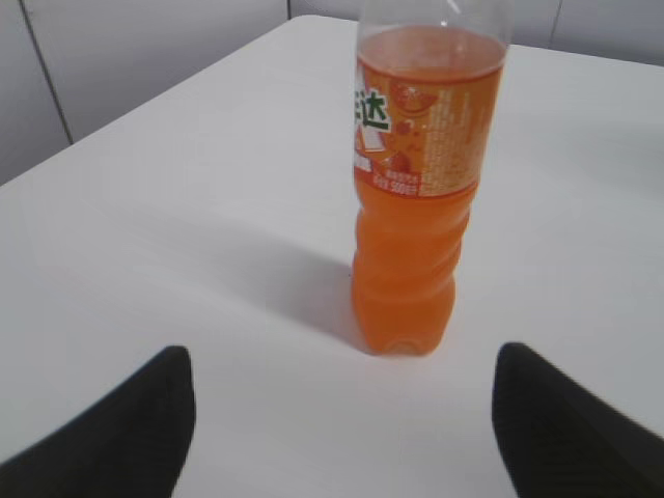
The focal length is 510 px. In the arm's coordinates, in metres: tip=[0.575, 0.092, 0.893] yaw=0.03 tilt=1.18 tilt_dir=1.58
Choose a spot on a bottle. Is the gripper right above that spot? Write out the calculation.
Bottle: pixel (420, 208)
Spot straight below the gripper: below the picture
Gap right in the picture: about 0.041 m
Gap up in the picture: about 0.122 m
Picture right, in the arm's axes = (cos(yaw), sin(yaw)) = (cos(0.03), sin(0.03)) = (1.000, 0.030)
Picture up, in the arm's axes = (-sin(yaw), cos(yaw)) = (-0.030, 1.000)
Move = gap right * picture right + gap up * picture up = 0.041 * (1.000, 0.030) + 0.122 * (-0.030, 1.000) = (0.037, 0.123) m
Target = tip + move = (0.575, 0.092) + (0.037, 0.123) = (0.612, 0.215) m
Distance to move = sqrt(0.037^2 + 0.123^2) = 0.128 m
Lined up (within 0.02 m)? 0.128 >= 0.02, so no
